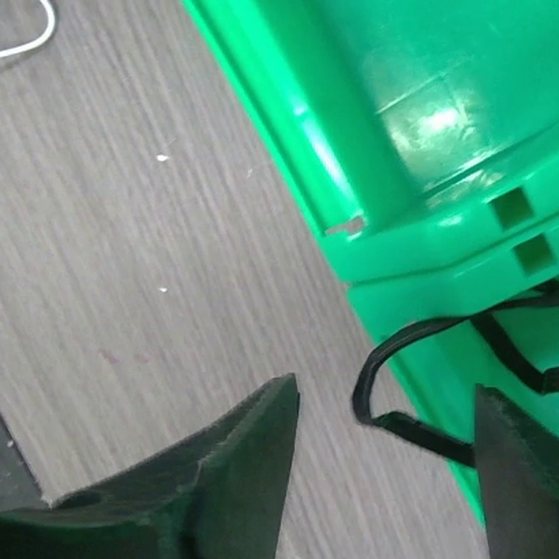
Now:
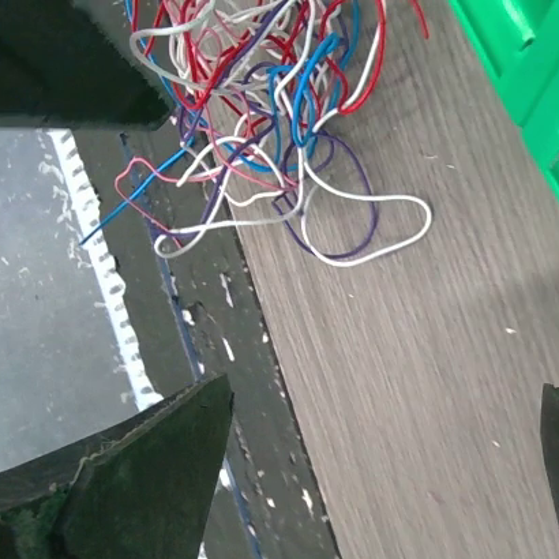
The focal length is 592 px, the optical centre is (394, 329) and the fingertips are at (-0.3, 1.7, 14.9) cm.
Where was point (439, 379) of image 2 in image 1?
[92, 221]
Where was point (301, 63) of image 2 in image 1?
out of view
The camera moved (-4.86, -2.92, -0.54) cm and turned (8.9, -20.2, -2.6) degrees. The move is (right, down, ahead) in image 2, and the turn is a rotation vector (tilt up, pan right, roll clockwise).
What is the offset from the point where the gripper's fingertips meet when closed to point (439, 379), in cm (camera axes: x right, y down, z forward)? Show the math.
Same point in image 1: (92, 221)
Lens distortion: small
Corrected for the turn = (92, 221) rotated by (-8.9, 20.2, 2.6) degrees = (329, 314)
Shift in x = 329 - 439 = -110 px
Pixels from centre = 329 - 394 = -65 px
Depth = (focal length × move right - pixels from centre × move ahead) / shift = (592 × (-4.86) - (-65) × (-0.54)) / (-110) = (-2877.12 - 35.1) / (-110) = -2912.22 / (-110) = 26.5 cm
Right of the camera = (x - centre x) × depth / focal length = (439 - 394) × 26.5 / 592 = 2.0 cm
Down from the camera = (y - centre y) × depth / focal length = (379 - 329) × 26.5 / 592 = 2.2 cm
Offset = (right, down, depth) - fingertips = (2.0, 2.2, 26.5) - (-0.3, 1.7, 14.9) = (2.3, 0.5, 11.6) cm
Would closing now pinch that exact spot? no
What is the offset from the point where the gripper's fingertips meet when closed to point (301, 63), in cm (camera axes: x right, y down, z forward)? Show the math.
Same point in image 1: out of view, so can't triangulate
Depth by eye ≈ 21.3 cm
Right of the camera = (x - centre x) × depth / focal length = (301 - 394) × 21.3 / 592 = -3.3 cm
Down from the camera = (y - centre y) × depth / focal length = (63 - 329) × 21.3 / 592 = -9.6 cm
Offset = (right, down, depth) - fingertips = (-3.3, -9.6, 21.3) - (-0.3, 1.7, 14.9) = (-3.0, -11.3, 6.4) cm
Would closing now pinch that exact spot? no
